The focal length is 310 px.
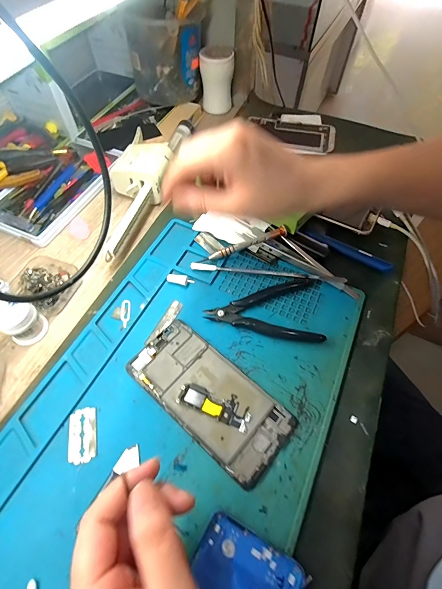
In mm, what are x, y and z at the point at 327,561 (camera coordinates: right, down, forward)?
(77, 193, 225)

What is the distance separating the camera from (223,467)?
9.95 inches

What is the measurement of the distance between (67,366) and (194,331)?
0.124m

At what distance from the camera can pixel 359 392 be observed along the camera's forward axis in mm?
290

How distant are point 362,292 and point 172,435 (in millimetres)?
247

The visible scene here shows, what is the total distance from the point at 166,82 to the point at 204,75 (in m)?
0.061

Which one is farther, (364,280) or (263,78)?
(263,78)

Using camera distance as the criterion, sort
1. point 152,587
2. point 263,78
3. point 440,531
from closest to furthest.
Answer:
point 152,587 → point 440,531 → point 263,78

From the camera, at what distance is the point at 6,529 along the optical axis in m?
0.231

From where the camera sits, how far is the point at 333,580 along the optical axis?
21.9 cm

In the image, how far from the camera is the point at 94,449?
0.258 metres

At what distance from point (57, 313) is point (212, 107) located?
0.427 meters

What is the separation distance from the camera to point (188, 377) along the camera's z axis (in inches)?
11.41

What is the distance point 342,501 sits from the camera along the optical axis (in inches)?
9.67

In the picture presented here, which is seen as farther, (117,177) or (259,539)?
(117,177)

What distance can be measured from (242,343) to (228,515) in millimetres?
142

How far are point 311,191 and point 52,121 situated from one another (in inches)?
16.41

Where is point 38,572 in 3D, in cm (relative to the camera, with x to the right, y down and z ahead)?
(-12.7, 19.4, 21.6)

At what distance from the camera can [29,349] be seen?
310 millimetres

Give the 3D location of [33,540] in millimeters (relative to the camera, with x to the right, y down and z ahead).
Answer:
(-137, 180, 227)

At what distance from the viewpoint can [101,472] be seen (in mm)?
251

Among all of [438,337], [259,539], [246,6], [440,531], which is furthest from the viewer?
[438,337]

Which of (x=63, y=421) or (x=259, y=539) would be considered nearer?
(x=259, y=539)
